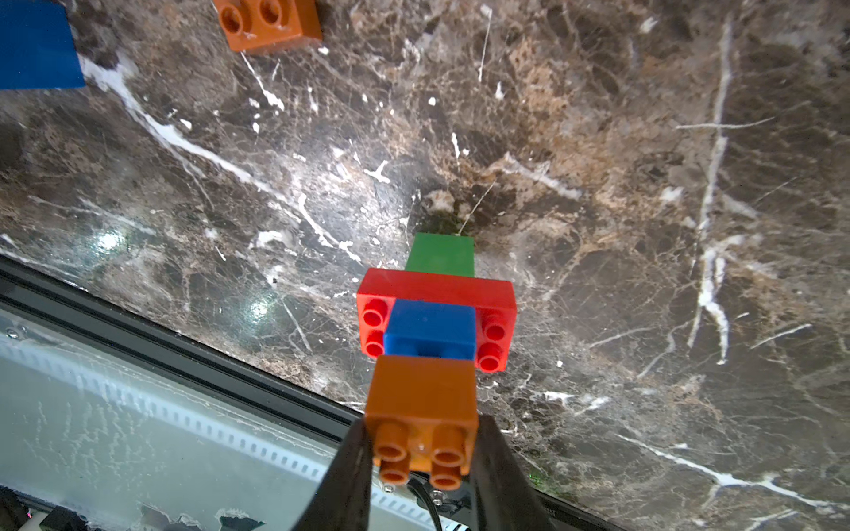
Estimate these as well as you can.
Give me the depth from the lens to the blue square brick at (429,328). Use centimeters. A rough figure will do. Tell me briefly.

It's 10 cm away.

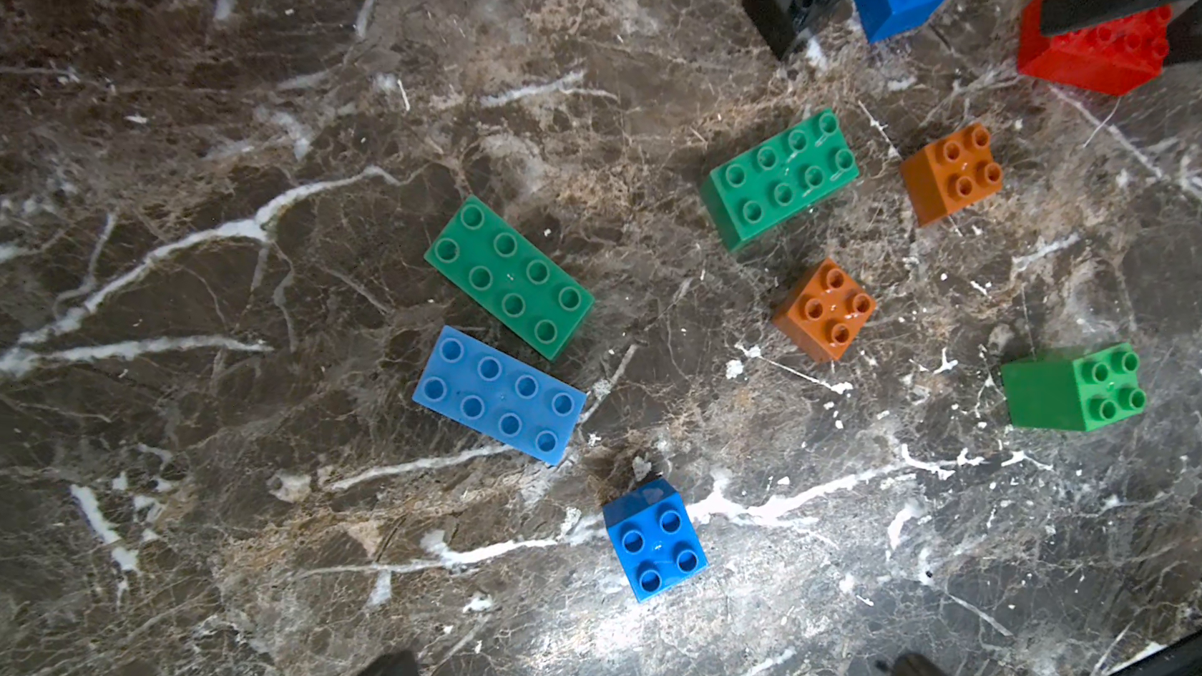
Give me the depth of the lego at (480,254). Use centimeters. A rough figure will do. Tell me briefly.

It's 20 cm away.

